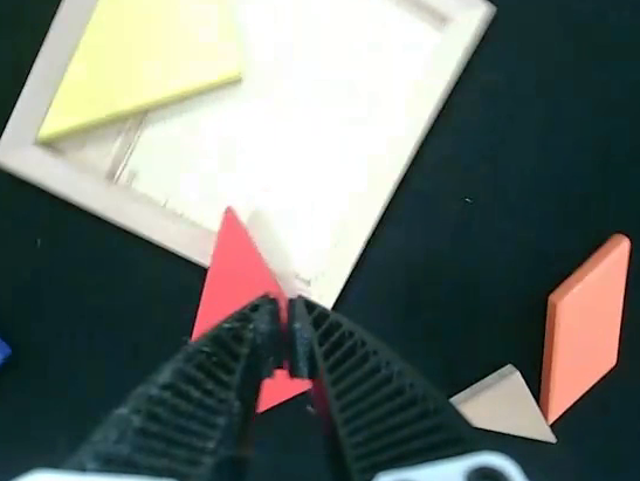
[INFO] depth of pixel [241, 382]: 10.2 centimeters
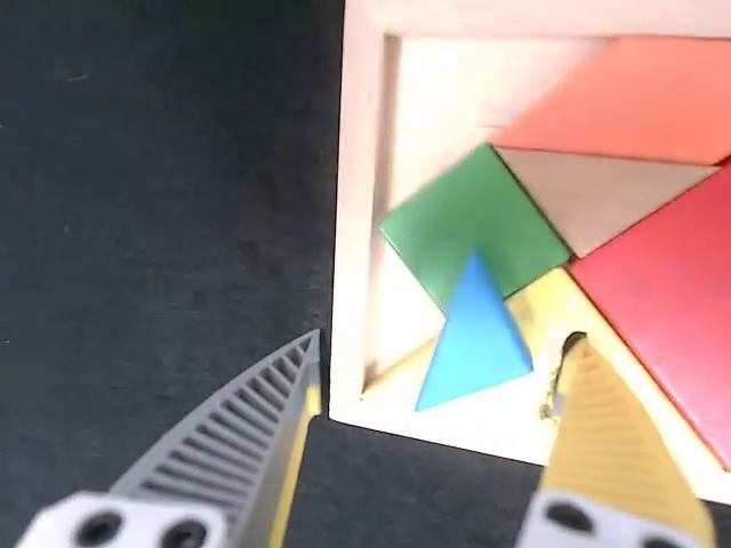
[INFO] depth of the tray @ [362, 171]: 13.7 centimeters
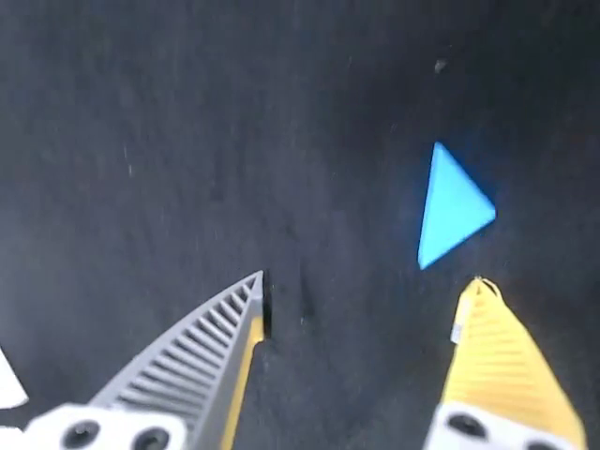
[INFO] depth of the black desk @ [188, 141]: 17.4 centimeters
